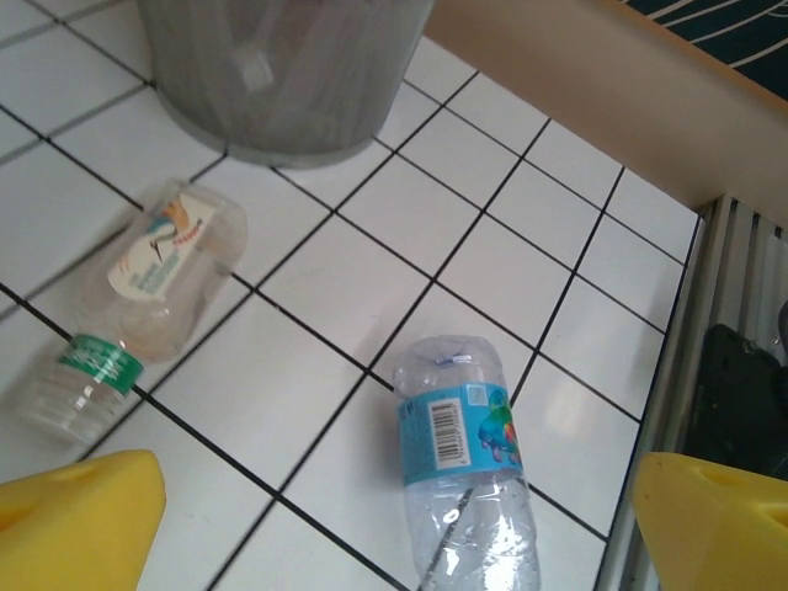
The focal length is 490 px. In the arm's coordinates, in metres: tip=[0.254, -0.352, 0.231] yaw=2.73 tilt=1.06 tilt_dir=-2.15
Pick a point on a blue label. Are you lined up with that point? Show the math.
Blue label: pixel (456, 430)
Spot straight below the gripper: (285, 563)
Error right in the image ≈ 0.079 m
Error up in the image ≈ 0.062 m
Image right, in the arm's axes = (cos(yaw), sin(yaw)) = (cos(2.73), sin(2.73)) = (-0.916, 0.400)
Image up, in the arm's axes = (-sin(yaw), cos(yaw)) = (-0.400, -0.916)
Move = error right · image right + error up · image up = 0.079 · (-0.916, 0.400) + 0.062 · (-0.400, -0.916) = (-0.097, -0.025) m
Target = tip + move = (0.254, -0.352) + (-0.097, -0.025) = (0.157, -0.377) m
Length of the move = √((-0.097)² + (-0.025)²) = 0.100 m
Lined up (within 0.02 m)? 0.100 ≥ 0.02, so no
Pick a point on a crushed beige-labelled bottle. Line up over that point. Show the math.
Crushed beige-labelled bottle: pixel (140, 301)
Spot straight below the gripper: (285, 563)
Error right in the image ≈ -0.097 m
Error up in the image ≈ 0.120 m
Image right, in the arm's axes = (cos(yaw), sin(yaw)) = (cos(2.73), sin(2.73)) = (-0.916, 0.400)
Image up, in the arm's axes = (-sin(yaw), cos(yaw)) = (-0.400, -0.916)
Move = error right · image right + error up · image up = -0.097 · (-0.916, 0.400) + 0.120 · (-0.400, -0.916) = (0.041, -0.149) m
Target = tip + move = (0.254, -0.352) + (0.041, -0.149) = (0.295, -0.501) m
Length of the move = √(0.041² + (-0.149)²) = 0.155 m
Lined up already (within 0.02 m)? 0.155 ≥ 0.02, so no
